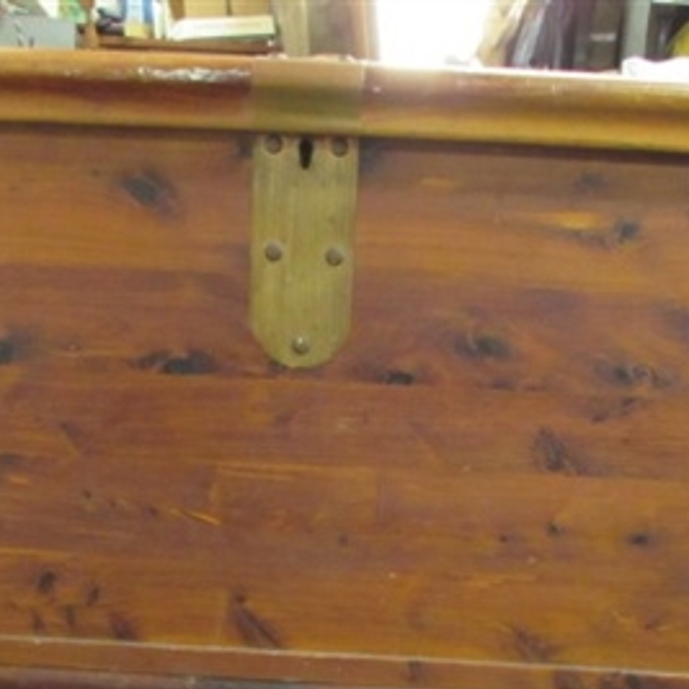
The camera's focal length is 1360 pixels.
The spot at pixel (135, 109) to the spot at pixel (504, 437), how far?
A: 65.6 centimetres B: 17.5 centimetres C: 33.9 centimetres
Answer: C
How far is the latch plate from me, looking through this camera?
A: 93.4 centimetres B: 35.7 centimetres C: 22.1 centimetres D: 57.8 centimetres
Answer: A
Estimate how far from the lens the spot at pixel (9, 290) is.
A: 148.0 centimetres B: 95.4 centimetres C: 61.5 centimetres
Answer: B
Less than 40 centimetres between the lens and the spot at pixel (135, 109)?
A: Yes B: No
Answer: B
How far away does the spot at pixel (504, 437) sit from the point where this was shot?
A: 152.3 centimetres B: 97.0 centimetres
Answer: B
